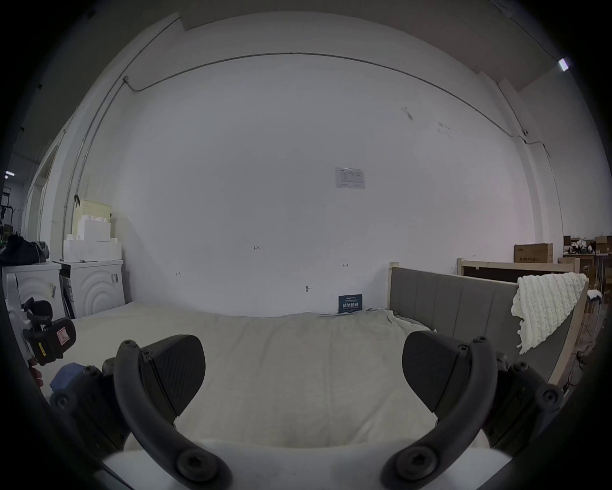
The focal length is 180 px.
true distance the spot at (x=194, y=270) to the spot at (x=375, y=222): 1.382 meters
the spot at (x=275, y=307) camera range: 1.186 meters
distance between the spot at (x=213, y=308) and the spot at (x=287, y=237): 0.757 meters
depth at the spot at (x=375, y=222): 1.261 meters
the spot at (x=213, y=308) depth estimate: 1.153 meters
